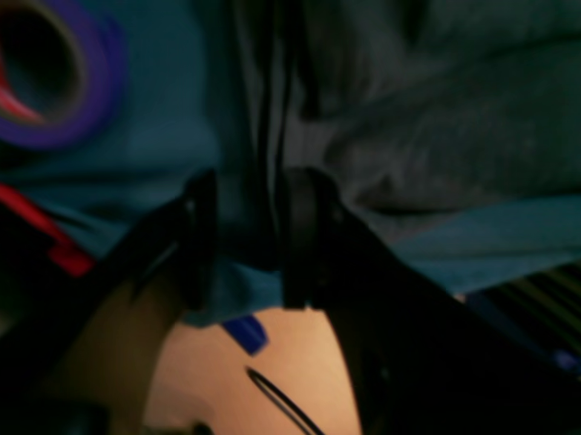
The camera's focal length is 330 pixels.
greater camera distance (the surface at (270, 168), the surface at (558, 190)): The surface at (558, 190)
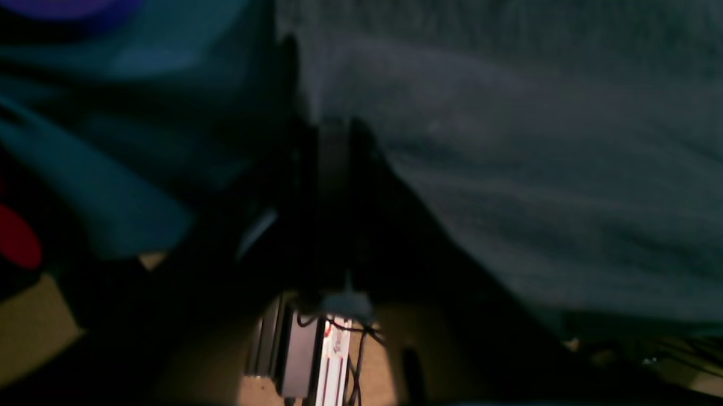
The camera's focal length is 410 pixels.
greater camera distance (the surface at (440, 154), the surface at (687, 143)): The surface at (687, 143)
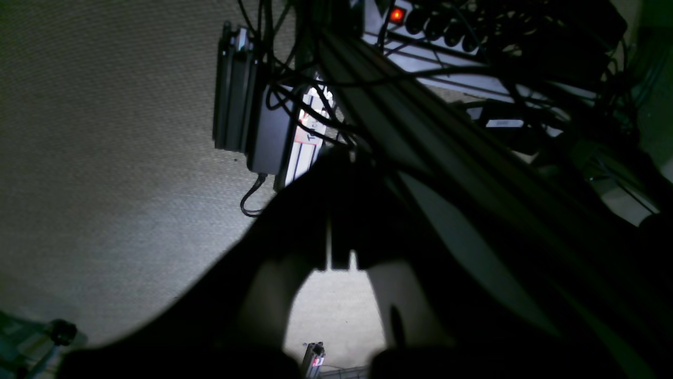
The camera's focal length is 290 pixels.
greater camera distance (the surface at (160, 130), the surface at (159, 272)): The surface at (159, 272)
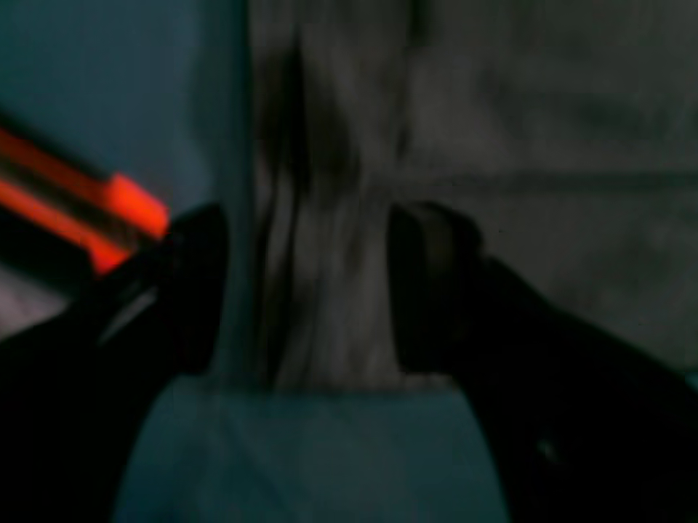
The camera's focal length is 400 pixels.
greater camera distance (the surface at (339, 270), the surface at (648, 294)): The surface at (648, 294)
